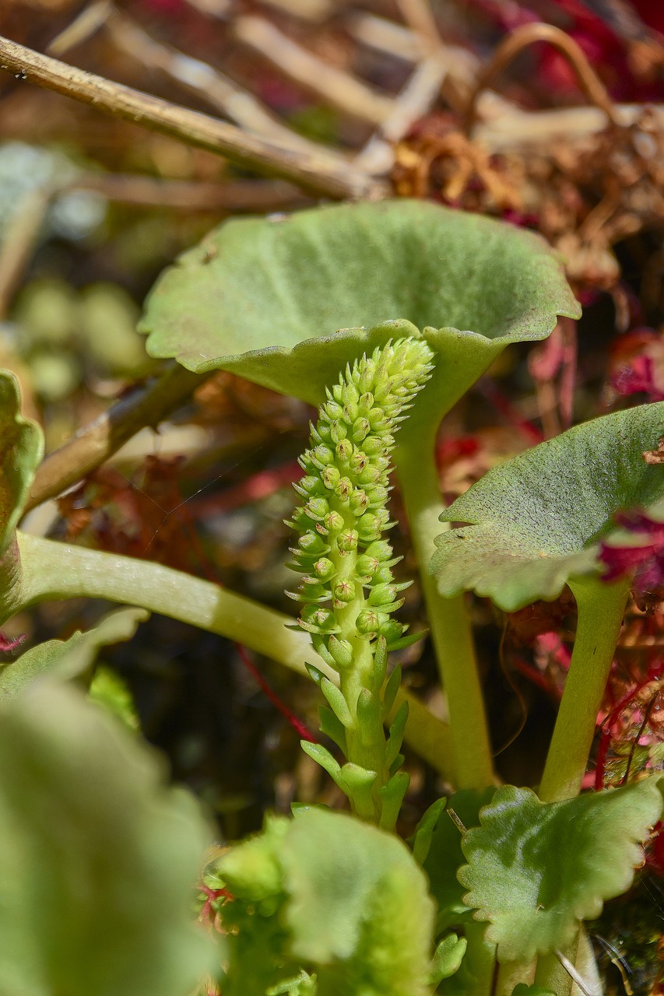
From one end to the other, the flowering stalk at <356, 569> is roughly 4.5 centimeters.
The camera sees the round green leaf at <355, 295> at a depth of 17.4 centimeters.
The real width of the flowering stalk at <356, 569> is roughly 1.2 centimeters.
